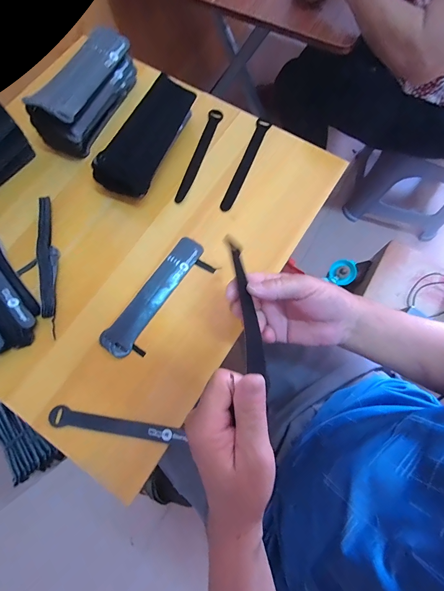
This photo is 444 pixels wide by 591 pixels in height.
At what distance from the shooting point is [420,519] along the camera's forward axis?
230mm

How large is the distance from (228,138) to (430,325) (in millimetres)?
422

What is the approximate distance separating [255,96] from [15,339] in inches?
32.01

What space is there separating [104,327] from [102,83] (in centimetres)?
39.1

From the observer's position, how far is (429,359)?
1.035ft

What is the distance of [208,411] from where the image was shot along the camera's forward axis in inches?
9.12

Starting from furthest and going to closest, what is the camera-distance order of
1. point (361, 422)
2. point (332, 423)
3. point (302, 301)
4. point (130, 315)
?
1. point (130, 315)
2. point (332, 423)
3. point (361, 422)
4. point (302, 301)

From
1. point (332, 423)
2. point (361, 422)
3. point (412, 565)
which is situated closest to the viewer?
point (412, 565)

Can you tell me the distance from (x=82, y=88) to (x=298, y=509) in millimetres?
649

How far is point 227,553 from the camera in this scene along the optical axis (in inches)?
9.16

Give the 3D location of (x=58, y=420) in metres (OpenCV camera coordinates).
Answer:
(-0.216, 0.165, 0.395)

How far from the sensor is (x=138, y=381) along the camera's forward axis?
0.413 metres

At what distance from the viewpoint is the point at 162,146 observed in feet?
1.639

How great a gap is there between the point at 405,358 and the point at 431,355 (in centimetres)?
2.5

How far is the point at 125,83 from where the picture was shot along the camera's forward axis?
533 millimetres

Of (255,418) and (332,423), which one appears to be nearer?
(255,418)

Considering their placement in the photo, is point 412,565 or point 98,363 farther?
point 98,363

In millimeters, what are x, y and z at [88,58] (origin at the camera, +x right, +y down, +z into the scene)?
(-213, -379, 478)

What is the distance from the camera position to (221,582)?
0.791 ft

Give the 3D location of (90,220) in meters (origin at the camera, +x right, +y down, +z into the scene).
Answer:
(-0.217, -0.124, 0.495)

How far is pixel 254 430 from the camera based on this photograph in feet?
0.729

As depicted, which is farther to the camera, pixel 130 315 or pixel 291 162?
pixel 291 162

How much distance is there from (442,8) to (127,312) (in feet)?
2.040
